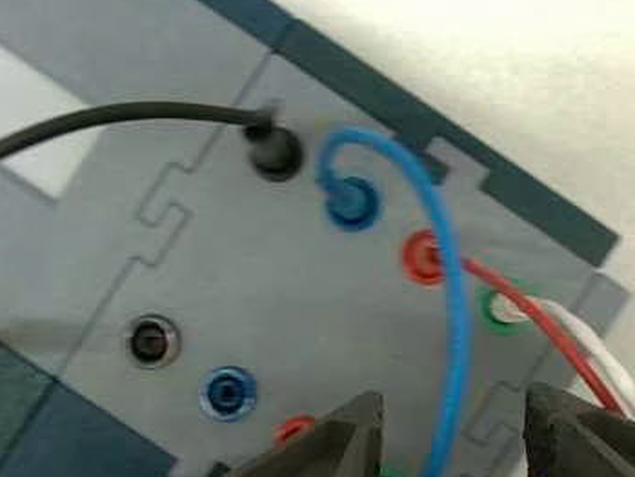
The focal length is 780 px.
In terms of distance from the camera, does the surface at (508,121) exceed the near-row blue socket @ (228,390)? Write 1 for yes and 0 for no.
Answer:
1
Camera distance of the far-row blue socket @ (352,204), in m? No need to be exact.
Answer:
~0.19 meters
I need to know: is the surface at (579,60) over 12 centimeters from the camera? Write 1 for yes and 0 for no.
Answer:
1
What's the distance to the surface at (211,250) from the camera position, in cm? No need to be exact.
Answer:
~20 centimeters
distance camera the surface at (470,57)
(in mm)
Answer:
~279 millimeters
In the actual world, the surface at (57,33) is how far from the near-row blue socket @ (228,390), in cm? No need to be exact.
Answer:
~10 centimeters
